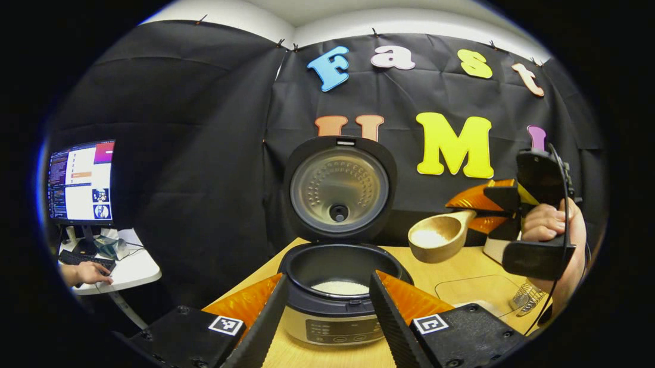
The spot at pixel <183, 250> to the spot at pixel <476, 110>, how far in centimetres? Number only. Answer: 143.8
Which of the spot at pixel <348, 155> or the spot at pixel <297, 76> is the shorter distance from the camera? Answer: spot at pixel <348, 155>
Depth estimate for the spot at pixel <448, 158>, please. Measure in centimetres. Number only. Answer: 61.6
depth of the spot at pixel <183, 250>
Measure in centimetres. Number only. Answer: 60.6
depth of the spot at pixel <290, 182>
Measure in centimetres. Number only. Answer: 32.9
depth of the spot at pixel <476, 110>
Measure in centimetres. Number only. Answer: 55.0
